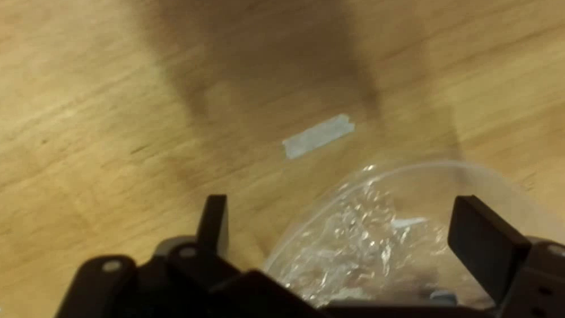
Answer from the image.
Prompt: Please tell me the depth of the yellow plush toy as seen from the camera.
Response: No yellow plush toy in view.

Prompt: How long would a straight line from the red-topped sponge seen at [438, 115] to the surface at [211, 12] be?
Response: No red-topped sponge in view.

